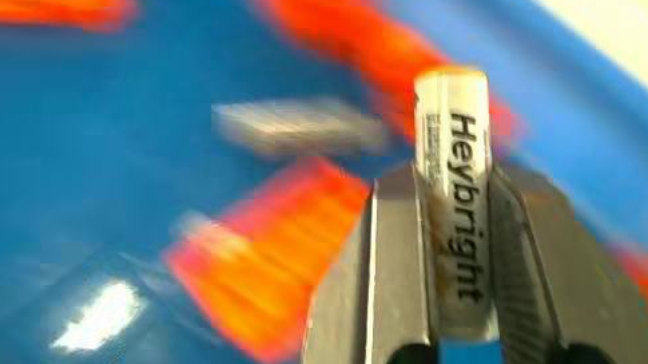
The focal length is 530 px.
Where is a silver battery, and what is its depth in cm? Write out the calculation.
Position in the image: (279, 127)
Edges: (217, 128), (384, 125)
Apparent size = √((384 − 217)² + (128 − 125)²) = 167 px
Actual size ≈ 6.0 cm
Distance from the camera = focal length × actual size / apparent size = 530 × 6.0 / 167 = 19.0 cm
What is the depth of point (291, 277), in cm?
15.4
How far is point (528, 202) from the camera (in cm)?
7.5
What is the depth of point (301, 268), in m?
0.155
